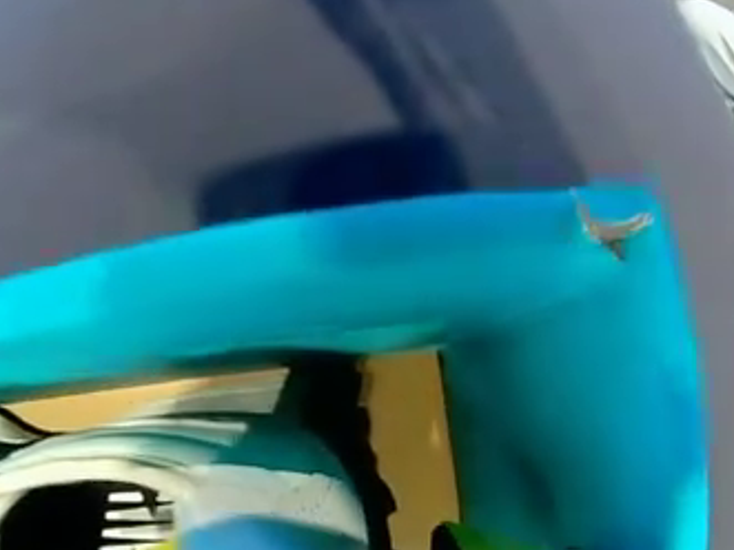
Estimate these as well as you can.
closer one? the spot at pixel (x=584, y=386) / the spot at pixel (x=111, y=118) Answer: the spot at pixel (x=584, y=386)
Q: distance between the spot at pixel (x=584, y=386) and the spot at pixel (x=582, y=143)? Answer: 18.2 cm
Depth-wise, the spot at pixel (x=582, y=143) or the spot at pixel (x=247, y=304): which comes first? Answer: the spot at pixel (x=247, y=304)
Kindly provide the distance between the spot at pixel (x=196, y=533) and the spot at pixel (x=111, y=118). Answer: 21.6 cm
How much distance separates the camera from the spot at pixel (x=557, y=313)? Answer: 8.0 cm
